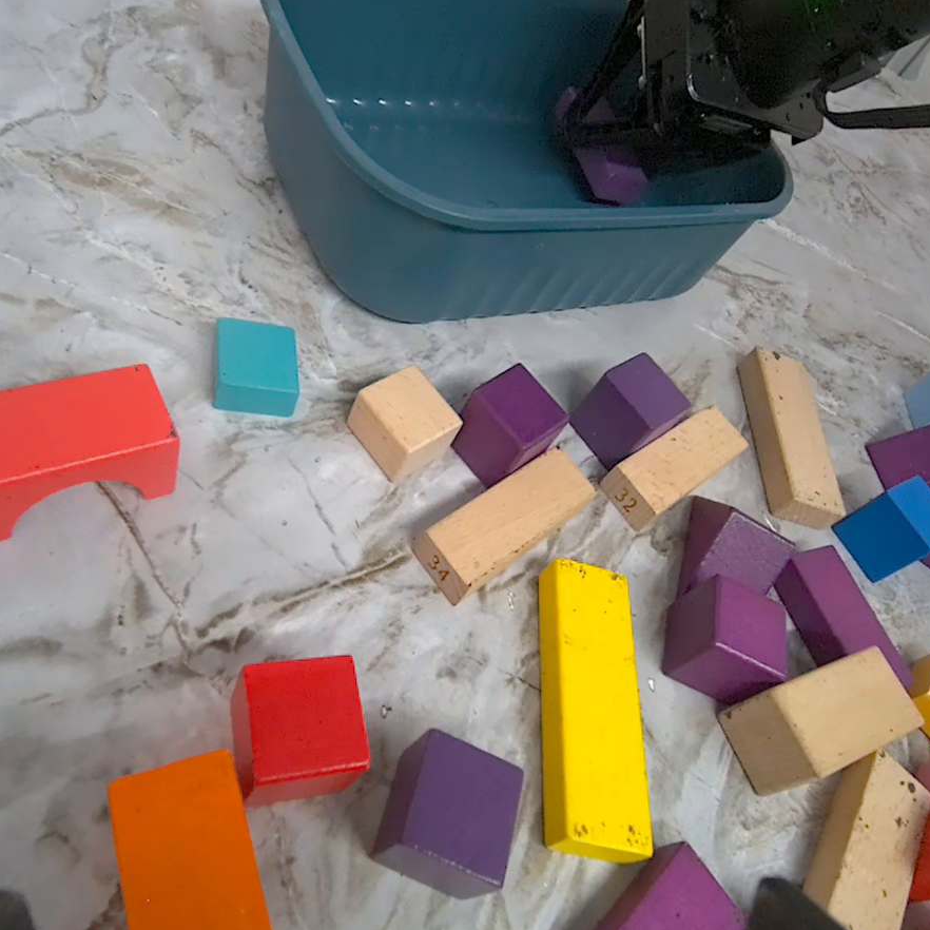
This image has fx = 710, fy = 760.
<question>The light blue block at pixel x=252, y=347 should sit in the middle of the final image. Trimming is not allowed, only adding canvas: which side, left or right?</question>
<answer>Left</answer>
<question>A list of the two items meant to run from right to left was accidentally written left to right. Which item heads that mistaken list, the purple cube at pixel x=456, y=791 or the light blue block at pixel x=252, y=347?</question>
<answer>The light blue block</answer>
